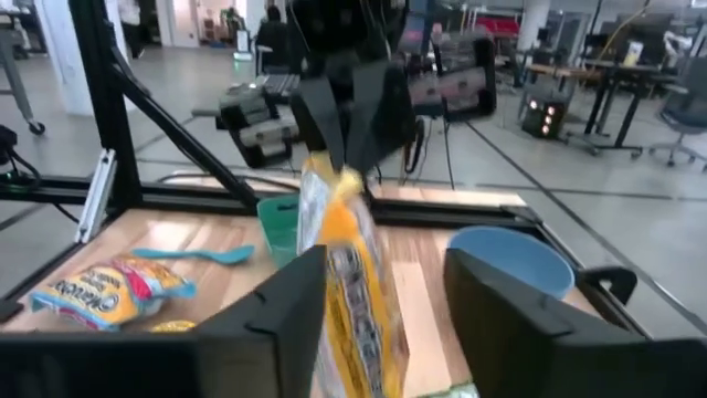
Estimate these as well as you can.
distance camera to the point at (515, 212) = 68.5 centimeters
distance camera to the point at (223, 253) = 52.5 centimeters
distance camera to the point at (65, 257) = 49.2 centimeters
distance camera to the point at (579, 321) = 6.3 centimeters
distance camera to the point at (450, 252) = 10.1 centimeters
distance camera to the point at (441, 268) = 54.3 centimeters
